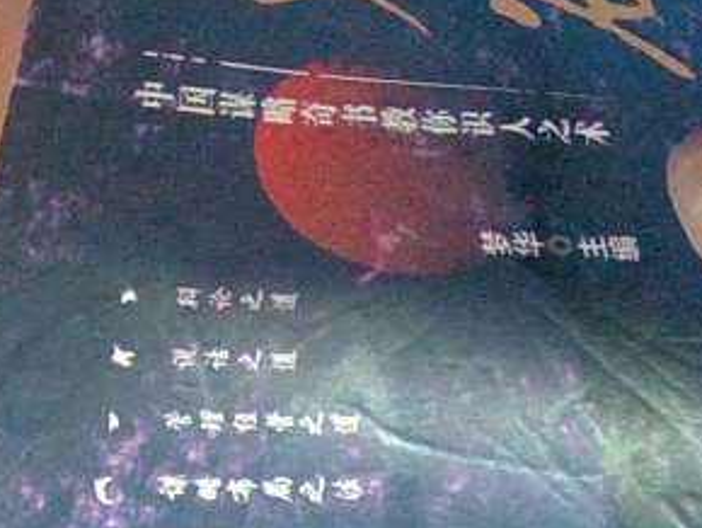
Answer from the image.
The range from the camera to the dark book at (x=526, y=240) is twelve centimetres.
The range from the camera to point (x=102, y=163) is twelve centimetres.
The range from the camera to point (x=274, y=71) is thirteen centimetres.
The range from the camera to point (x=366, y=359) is eleven centimetres.
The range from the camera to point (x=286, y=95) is thirteen centimetres.
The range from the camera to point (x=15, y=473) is nine centimetres.
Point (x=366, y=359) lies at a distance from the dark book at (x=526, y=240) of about three centimetres.
